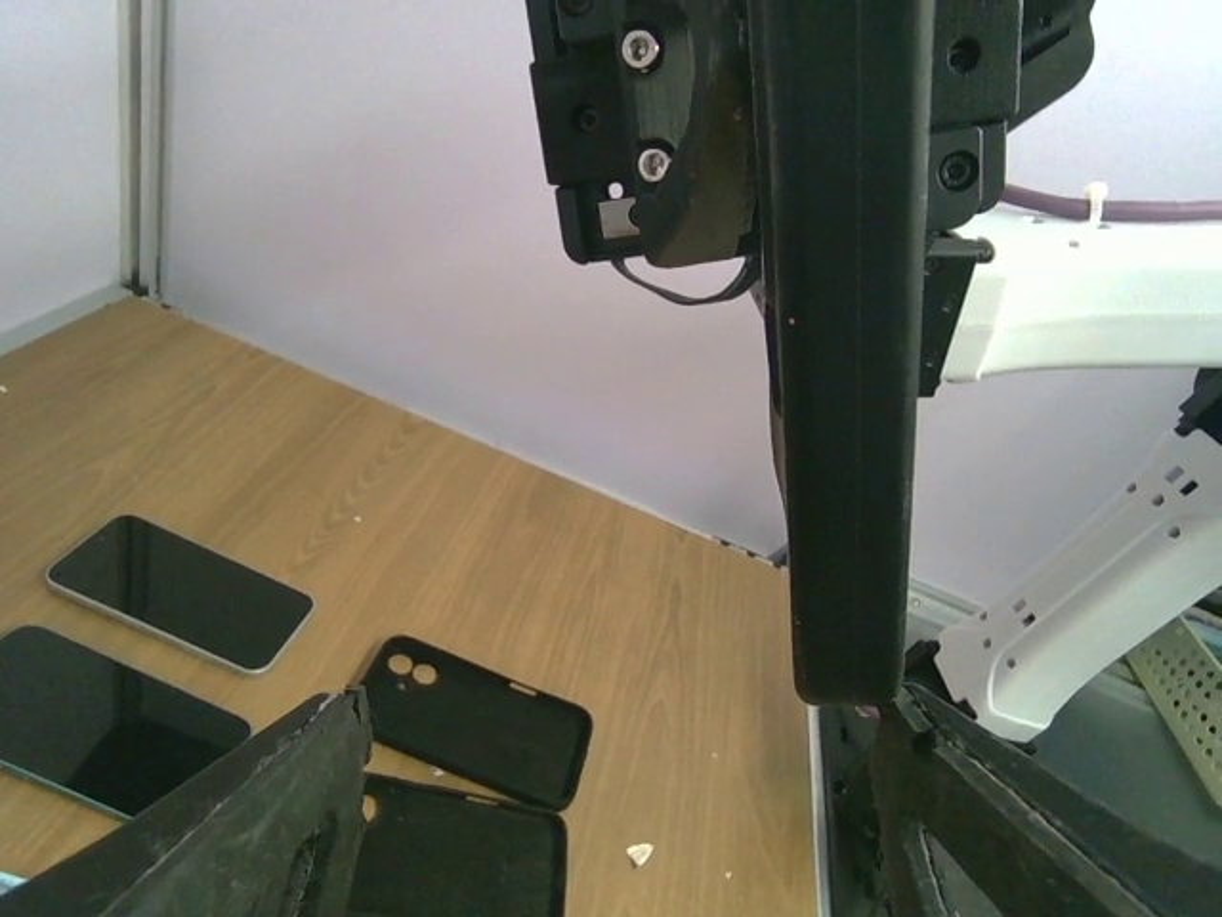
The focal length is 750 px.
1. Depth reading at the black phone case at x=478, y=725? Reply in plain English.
By my estimate, the black phone case at x=478, y=725 is 481 millimetres from the camera.
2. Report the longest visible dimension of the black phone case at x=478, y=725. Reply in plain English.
The longest measurement of the black phone case at x=478, y=725 is around 150 millimetres.
